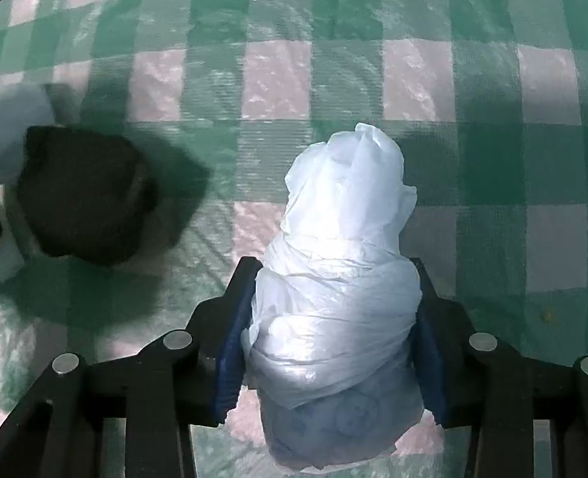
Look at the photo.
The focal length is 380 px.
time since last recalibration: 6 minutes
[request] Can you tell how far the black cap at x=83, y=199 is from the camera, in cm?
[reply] 12.9
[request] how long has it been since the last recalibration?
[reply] it's been 6 minutes since the last recalibration.
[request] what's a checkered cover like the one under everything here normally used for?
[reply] covering and protecting a table
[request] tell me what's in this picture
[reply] a black gripper is around a crumpled, pale plastic-wrapped bundle on a green and white checkered surface, with a dark object off to the left.
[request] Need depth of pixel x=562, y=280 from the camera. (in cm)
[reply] 12.9
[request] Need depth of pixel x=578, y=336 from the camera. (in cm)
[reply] 12.7
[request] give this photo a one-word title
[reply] wrapped
